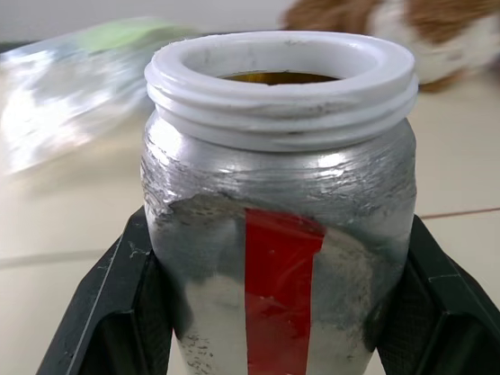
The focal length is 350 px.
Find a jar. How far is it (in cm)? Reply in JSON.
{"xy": [277, 220], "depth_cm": 5.4}
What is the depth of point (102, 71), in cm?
28.0
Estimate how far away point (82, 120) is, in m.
0.26
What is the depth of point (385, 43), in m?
0.06
